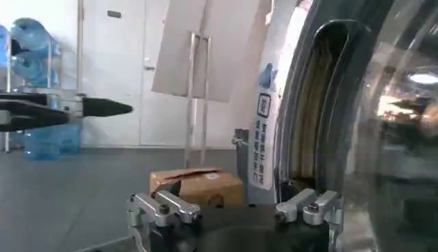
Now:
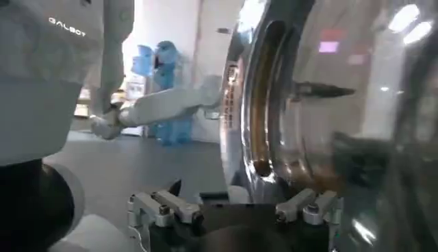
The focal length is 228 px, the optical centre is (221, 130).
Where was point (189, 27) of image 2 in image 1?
[66, 5]
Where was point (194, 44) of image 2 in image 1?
[76, 27]
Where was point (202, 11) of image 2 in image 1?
out of view
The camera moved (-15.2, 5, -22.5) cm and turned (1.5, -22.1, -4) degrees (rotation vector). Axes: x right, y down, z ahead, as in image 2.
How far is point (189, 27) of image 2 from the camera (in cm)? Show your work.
In image 1: (66, 5)
Lens distortion: small
Without the rotation = (66, 5) rotated by (-1.5, 22.1, 4) degrees = (180, 24)
Disparity in x = 180 - 189 = -9 px, too small to triangulate
Estimated depth ≈ 402.6 cm
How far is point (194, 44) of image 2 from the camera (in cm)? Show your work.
In image 1: (76, 27)
Lens distortion: small
Without the rotation = (76, 27) rotated by (-1.5, 22.1, 4) degrees = (186, 42)
Disparity in x = 186 - 194 = -8 px, too small to triangulate
Estimated depth ≈ 408.4 cm
